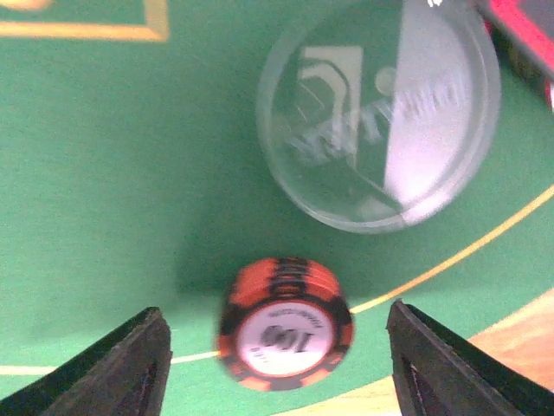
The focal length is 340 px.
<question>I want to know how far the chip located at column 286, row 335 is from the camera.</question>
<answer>About 0.094 m.</answer>
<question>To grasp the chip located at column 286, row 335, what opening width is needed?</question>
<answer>0.037 m, roughly.</answer>
